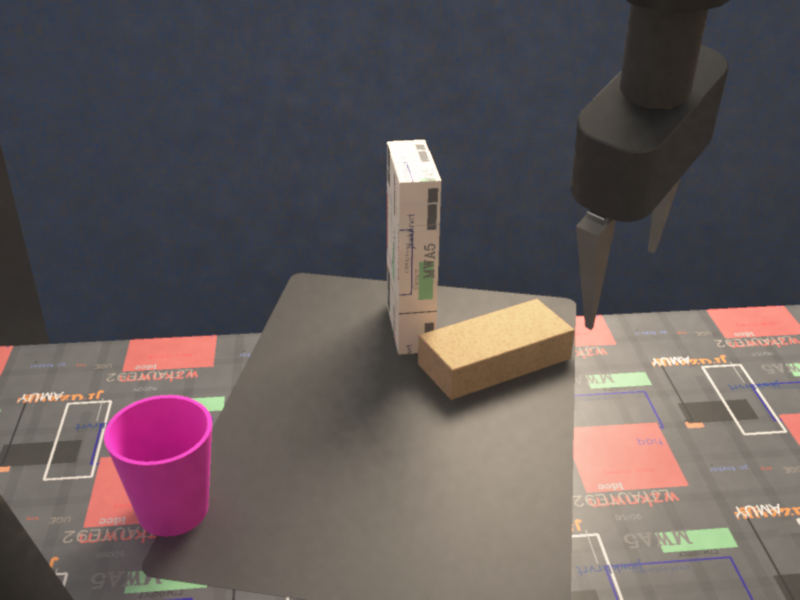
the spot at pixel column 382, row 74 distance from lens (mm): 1123
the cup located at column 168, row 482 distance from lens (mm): 637
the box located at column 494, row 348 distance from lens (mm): 818
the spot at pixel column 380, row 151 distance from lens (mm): 1178
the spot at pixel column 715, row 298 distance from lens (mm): 1360
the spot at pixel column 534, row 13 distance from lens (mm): 1101
